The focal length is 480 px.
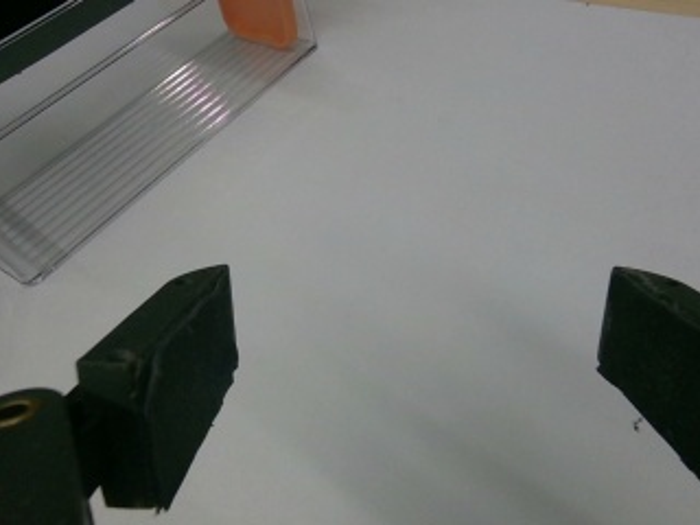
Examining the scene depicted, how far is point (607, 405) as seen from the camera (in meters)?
0.17

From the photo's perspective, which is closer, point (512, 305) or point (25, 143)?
point (512, 305)

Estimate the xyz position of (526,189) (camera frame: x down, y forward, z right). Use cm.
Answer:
(-3.6, 23.1, 8.7)

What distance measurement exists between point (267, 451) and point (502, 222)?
14.4cm

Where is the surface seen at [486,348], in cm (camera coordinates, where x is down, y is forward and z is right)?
(3.5, 18.8, 5.5)

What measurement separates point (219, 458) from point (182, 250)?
0.381 feet

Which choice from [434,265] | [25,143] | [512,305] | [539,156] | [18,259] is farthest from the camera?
[25,143]

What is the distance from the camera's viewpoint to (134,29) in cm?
43.5

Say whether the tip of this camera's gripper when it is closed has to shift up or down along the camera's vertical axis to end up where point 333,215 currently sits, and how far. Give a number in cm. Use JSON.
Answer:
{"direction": "up", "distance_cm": 3.1}

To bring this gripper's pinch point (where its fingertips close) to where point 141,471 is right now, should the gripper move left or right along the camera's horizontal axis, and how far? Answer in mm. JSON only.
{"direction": "left", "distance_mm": 45}

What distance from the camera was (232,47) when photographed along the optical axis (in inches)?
14.85

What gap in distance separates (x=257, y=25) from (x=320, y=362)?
276 millimetres

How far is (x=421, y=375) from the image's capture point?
18.9 cm

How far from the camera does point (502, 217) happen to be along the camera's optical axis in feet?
0.74

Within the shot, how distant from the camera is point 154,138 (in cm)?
32.6

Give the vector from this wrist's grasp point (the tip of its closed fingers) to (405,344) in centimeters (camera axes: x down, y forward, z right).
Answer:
(2.8, 8.6, 0.9)

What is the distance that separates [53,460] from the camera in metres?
0.06

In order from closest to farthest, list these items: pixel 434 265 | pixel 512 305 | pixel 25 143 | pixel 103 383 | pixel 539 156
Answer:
pixel 103 383 → pixel 512 305 → pixel 434 265 → pixel 539 156 → pixel 25 143

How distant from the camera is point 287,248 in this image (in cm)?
24.3

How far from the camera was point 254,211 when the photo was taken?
0.27 m

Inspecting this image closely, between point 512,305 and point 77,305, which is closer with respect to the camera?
point 512,305

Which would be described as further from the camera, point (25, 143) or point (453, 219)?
point (25, 143)

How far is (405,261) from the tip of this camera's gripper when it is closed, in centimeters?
11.2

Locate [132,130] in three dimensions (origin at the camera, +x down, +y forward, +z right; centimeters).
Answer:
(-9.2, 33.8, -15.1)

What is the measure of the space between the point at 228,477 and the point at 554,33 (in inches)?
12.34

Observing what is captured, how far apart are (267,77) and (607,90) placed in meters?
0.22

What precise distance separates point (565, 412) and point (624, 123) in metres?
0.16
